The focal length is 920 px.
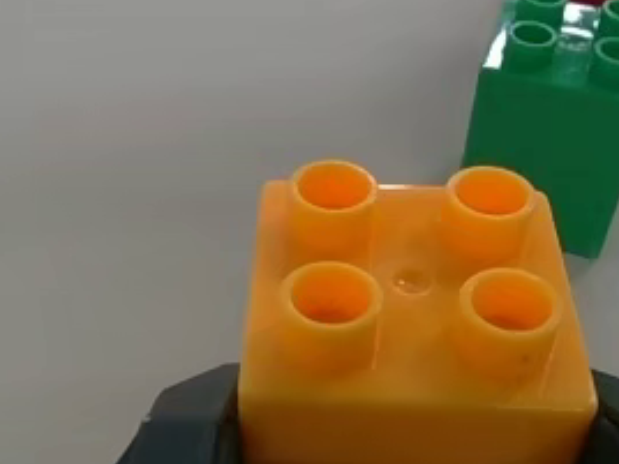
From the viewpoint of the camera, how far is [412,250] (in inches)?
3.77

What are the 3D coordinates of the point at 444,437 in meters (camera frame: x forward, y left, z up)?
(0.082, -0.012, -0.019)

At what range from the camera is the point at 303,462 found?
85 millimetres

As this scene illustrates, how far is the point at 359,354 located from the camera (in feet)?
0.267

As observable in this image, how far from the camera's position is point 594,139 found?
7.02 inches

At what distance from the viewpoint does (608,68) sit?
0.173 meters

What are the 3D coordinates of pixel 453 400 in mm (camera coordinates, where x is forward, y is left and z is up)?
(80, -13, -15)

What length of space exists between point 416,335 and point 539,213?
23 mm

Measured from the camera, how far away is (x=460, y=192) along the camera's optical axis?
97mm

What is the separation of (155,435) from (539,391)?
0.034 meters

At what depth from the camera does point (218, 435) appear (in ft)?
0.254

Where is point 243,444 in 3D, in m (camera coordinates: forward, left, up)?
(0.084, 0.006, -0.020)

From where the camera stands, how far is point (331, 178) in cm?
9.9

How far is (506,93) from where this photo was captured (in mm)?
180
